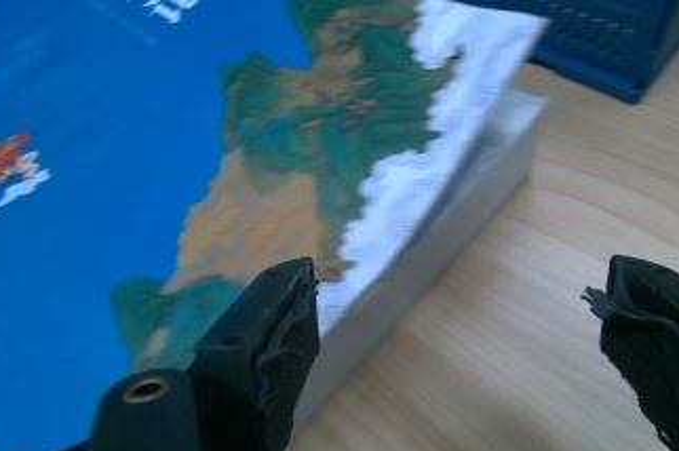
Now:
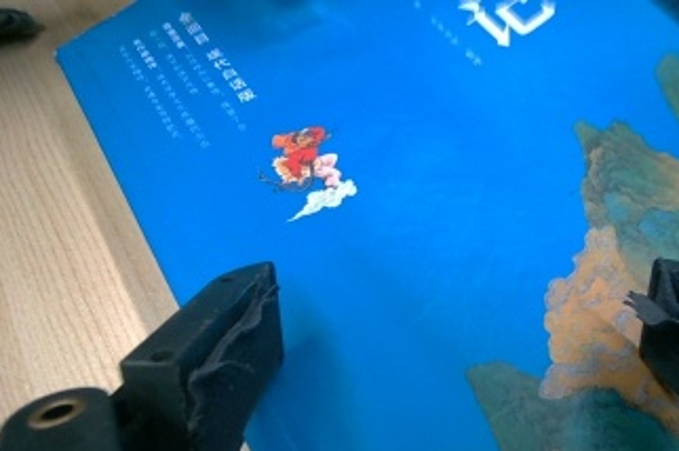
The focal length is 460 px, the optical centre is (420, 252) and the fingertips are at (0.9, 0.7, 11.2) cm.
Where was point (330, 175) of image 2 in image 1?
[28, 169]
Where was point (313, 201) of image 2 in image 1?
[9, 193]
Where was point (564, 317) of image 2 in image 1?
[196, 232]
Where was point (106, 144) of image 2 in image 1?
out of view
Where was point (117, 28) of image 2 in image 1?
out of view
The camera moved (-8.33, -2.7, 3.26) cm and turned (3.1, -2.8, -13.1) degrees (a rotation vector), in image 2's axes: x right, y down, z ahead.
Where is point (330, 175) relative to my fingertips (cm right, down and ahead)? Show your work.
Match in image 1: (28, 169)
Lens distortion: small
Corrected for the turn = (28, 169) rotated by (-3.1, 2.8, 13.1) degrees = (94, 117)
Shift in x = 94 - 330 = -236 px
Pixels from centre = 94 - 420 = -326 px
Depth = (focal length × move right - pixels from centre × move ahead) / shift = (460 × (-8.33) - (-326) × 3.26) / (-236) = (-3831.8 - (-1062.76)) / (-236) = -2769.04 / (-236) = 11.7 cm
Right of the camera = (x - centre x) × depth / focal length = (330 - 420) × 11.7 / 460 = -2.3 cm
Down from the camera = (y - centre y) × depth / focal length = (175 - 252) × 11.7 / 460 = -2.0 cm
From the fingertips = (right, down, depth) - fingertips = (-2.3, -2.0, 11.7) - (0.9, 0.7, 11.2) = (-3.2, -2.7, 0.5) cm
Between the fingers? no
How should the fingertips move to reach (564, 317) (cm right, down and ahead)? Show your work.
Match in image 1: (196, 232)
Lens distortion: small
Corrected for the turn = (196, 232) rotated by (-3.1, 2.8, 13.1) degrees = (231, 210)
Shift in x = 231 - 564 = -333 px
Pixels from centre = 231 - 420 = -189 px
Depth = (focal length × move right - pixels from centre × move ahead) / shift = (460 × (-8.33) - (-189) × 3.26) / (-333) = (-3831.8 - (-616.14)) / (-333) = -3215.66 / (-333) = 9.7 cm
Right of the camera = (x - centre x) × depth / focal length = (564 - 420) × 9.7 / 460 = 3.0 cm
Down from the camera = (y - centre y) × depth / focal length = (317 - 252) × 9.7 / 460 = 1.4 cm
From the fingertips = (right, down, depth) - fingertips = (3.0, 1.4, 9.7) - (0.9, 0.7, 11.2) = (2.1, 0.7, -1.5) cm
Between the fingers? maybe
